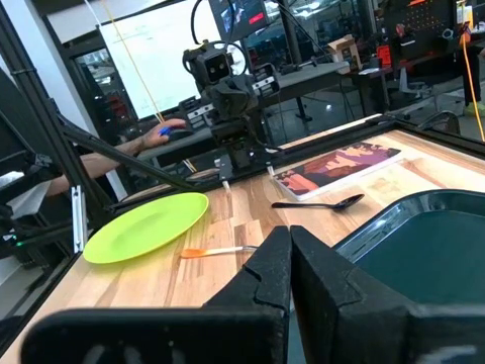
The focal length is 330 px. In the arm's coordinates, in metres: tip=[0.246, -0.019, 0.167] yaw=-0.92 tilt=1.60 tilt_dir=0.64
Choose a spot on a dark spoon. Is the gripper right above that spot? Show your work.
Dark spoon: pixel (338, 206)
Spot straight below the gripper: below the image
Offset right in the image ≈ 0.064 m
Offset up in the image ≈ 0.370 m
Image right, in the arm's axes = (cos(yaw), sin(yaw)) = (cos(-0.92), sin(-0.92)) = (0.606, -0.796)
Image up, in the arm's axes = (-sin(yaw), cos(yaw)) = (0.796, 0.606)
Move = offset right × image right + offset up × image up = 0.064 × (0.606, -0.796) + 0.370 × (0.796, 0.606) = (0.333, 0.173) m
Goal = tip + move = (0.246, -0.019) + (0.333, 0.173) = (0.579, 0.154) m
Distance to move = √(0.333² + 0.173²) = 0.375 m
Lined up (within 0.02 m)? 0.375 ≥ 0.02, so no
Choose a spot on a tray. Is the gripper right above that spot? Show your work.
Tray: pixel (460, 247)
Spot straight below the gripper: below the image
Offset right in the image ≈ 0.160 m
Offset up in the image ≈ 0.211 m
Image right, in the arm's axes = (cos(yaw), sin(yaw)) = (cos(-0.92), sin(-0.92)) = (0.606, -0.796)
Image up, in the arm's axes = (-sin(yaw), cos(yaw)) = (0.796, 0.606)
Move = offset right × image right + offset up × image up = 0.160 × (0.606, -0.796) + 0.211 × (0.796, 0.606) = (0.265, 0.001) m
Goal = tip + move = (0.246, -0.019) + (0.265, 0.001) = (0.511, -0.018) m
Distance to move = √(0.265² + 0.001²) = 0.265 m
Lined up (within 0.02 m)? 0.265 ≥ 0.02, so no
